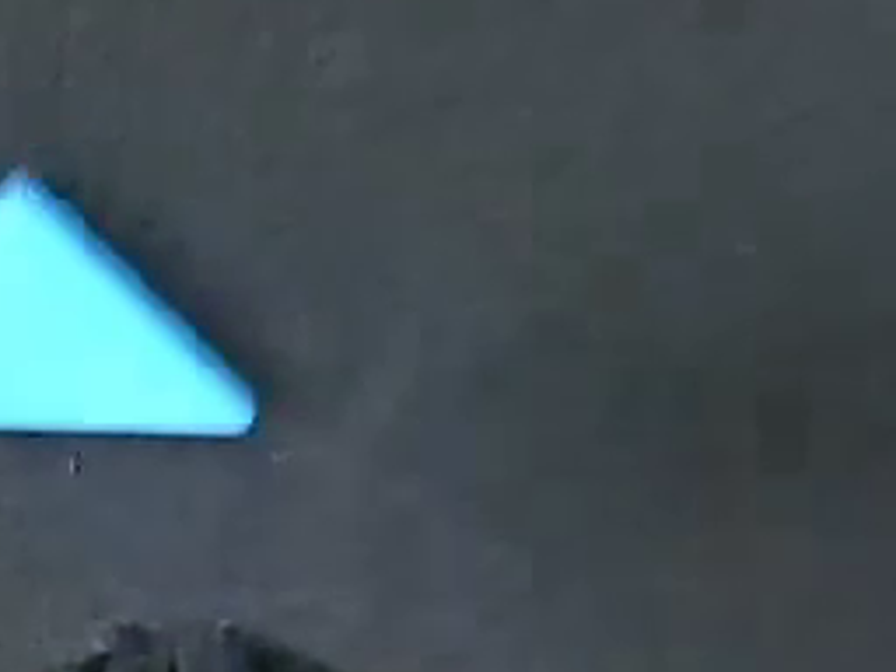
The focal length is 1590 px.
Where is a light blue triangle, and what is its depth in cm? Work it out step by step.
Location: (26, 323)
Endpoints: (18, 431), (25, 172)
Span in pixels = √((25 − 18)² + (431 − 172)²) = 259 px
Real span ≈ 2.7 cm
Distance from the camera = focal length × real span / span in pixels = 1590 × 2.7 / 259 = 16.6 cm
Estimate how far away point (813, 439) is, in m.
0.182
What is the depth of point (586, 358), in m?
0.177
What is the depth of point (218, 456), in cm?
17.8
